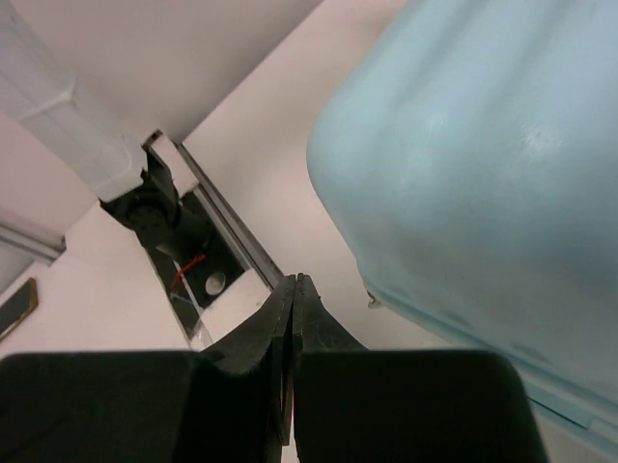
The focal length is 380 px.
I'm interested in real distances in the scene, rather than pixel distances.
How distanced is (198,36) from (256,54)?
4.28 inches

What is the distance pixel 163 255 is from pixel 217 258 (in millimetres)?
116

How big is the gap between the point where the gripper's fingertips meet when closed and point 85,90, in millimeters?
308

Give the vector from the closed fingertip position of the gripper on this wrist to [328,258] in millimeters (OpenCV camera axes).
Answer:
(25, 8, 265)

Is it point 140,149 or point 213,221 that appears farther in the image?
point 213,221

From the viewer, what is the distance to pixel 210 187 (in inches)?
22.58

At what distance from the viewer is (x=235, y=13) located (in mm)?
641

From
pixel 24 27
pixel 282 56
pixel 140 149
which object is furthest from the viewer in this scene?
pixel 282 56

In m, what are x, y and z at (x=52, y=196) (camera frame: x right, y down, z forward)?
(-0.454, -0.067, 0.664)

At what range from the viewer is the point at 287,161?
20.35 inches

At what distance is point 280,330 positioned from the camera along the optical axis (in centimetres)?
9.1

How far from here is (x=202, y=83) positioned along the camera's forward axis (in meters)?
0.681

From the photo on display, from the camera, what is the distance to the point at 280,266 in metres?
0.441

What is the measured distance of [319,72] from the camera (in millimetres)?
572

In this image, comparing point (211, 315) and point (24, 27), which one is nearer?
point (24, 27)

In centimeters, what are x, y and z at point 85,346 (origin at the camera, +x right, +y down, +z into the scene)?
(-32.7, 16.4, 54.9)

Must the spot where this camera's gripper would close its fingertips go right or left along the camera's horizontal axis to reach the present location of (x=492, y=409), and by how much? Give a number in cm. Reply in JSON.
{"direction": "right", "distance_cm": 2.0}

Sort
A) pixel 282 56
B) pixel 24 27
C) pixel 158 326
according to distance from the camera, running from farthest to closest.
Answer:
1. pixel 282 56
2. pixel 158 326
3. pixel 24 27

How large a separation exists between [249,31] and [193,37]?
100 mm

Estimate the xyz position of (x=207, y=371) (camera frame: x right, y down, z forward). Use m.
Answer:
(-0.010, 0.013, 0.037)

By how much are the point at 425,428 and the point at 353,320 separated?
0.346 metres

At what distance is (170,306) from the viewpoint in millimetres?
500

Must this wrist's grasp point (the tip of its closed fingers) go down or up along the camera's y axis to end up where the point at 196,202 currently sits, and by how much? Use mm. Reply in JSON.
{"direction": "up", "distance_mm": 67}

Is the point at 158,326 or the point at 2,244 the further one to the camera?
the point at 2,244

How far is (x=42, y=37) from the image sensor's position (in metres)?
0.536

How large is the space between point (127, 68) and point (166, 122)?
4.27 inches

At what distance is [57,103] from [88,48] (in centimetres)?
32.9
